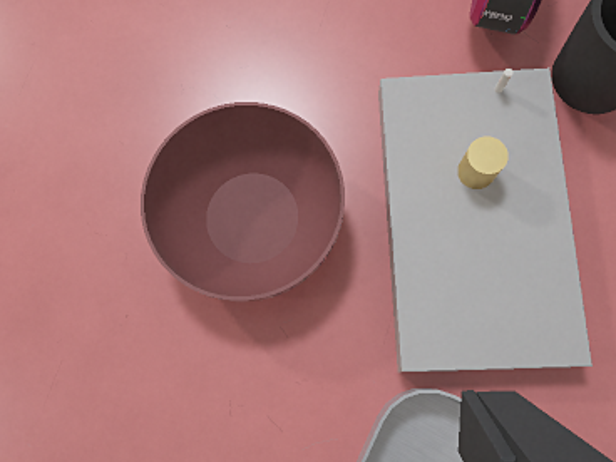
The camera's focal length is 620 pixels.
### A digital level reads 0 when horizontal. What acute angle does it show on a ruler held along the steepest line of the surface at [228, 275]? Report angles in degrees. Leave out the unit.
41

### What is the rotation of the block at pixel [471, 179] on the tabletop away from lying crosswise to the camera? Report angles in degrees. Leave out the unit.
88

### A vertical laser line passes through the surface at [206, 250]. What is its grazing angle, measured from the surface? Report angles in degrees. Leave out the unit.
55

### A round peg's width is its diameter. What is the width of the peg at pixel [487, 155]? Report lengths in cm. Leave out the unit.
2

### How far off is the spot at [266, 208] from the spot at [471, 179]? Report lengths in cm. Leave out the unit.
13

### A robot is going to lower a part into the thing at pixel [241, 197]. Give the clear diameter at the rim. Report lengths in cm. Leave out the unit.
11

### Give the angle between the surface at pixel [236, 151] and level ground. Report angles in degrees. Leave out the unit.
43

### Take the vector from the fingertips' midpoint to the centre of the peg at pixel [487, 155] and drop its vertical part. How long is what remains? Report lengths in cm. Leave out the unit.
17

